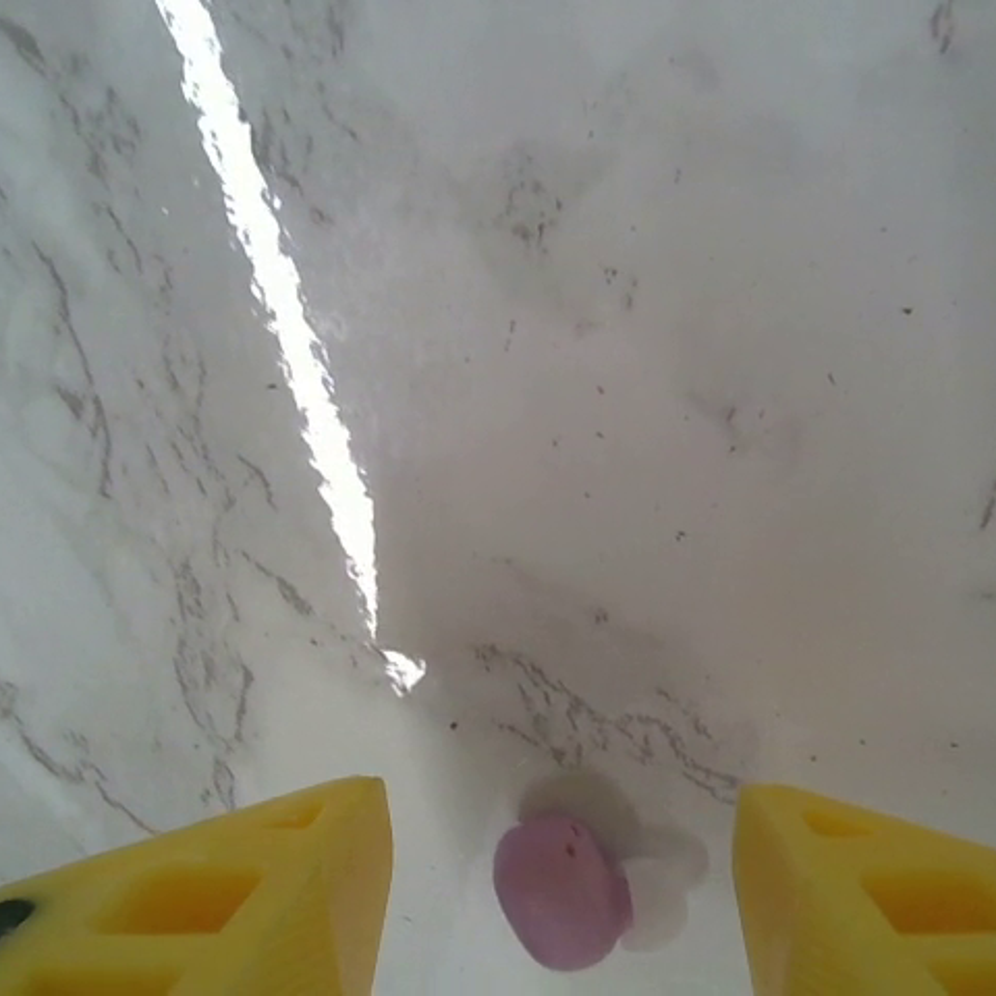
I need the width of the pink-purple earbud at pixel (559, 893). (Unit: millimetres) ~16 millimetres.
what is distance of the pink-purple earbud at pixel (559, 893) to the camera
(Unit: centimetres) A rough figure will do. ~11 centimetres.
